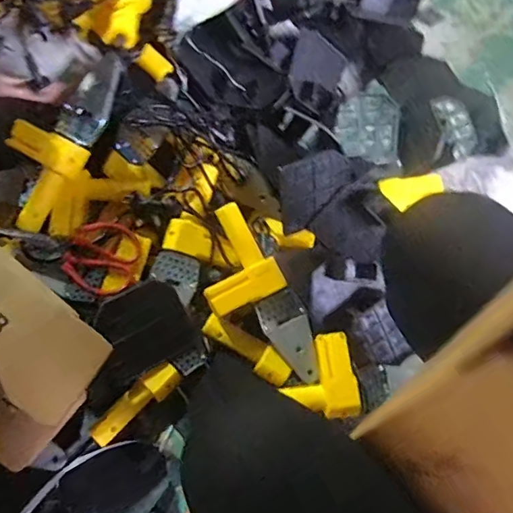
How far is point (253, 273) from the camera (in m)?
0.712
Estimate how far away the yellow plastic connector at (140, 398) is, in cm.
71.7
